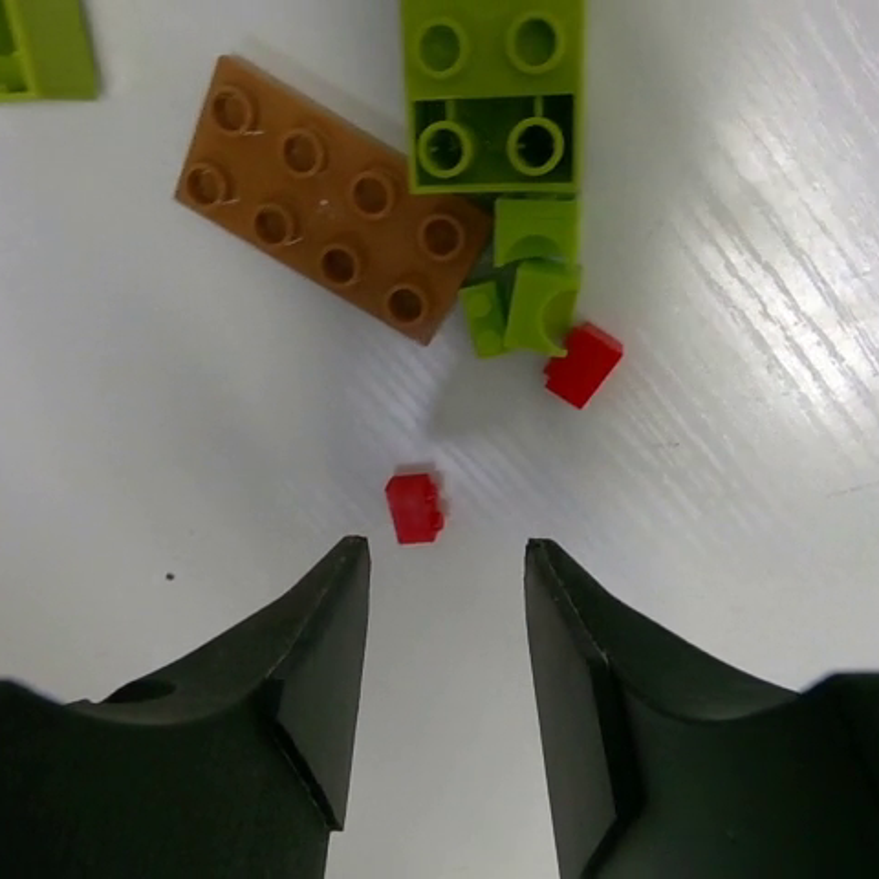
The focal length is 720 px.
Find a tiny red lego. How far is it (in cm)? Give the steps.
Position in the image: (414, 506)
Edge pixels: (408, 474), (423, 542)
Span in pixels = √((423 - 408)² + (542 - 474)²) = 70 px
Physical span ≈ 1.7 cm
Depth = focal length × physical span / span in pixels = 720 × 1.7 / 70 = 17.5 cm
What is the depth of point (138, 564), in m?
0.211
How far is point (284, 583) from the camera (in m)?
0.203
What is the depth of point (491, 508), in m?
0.180
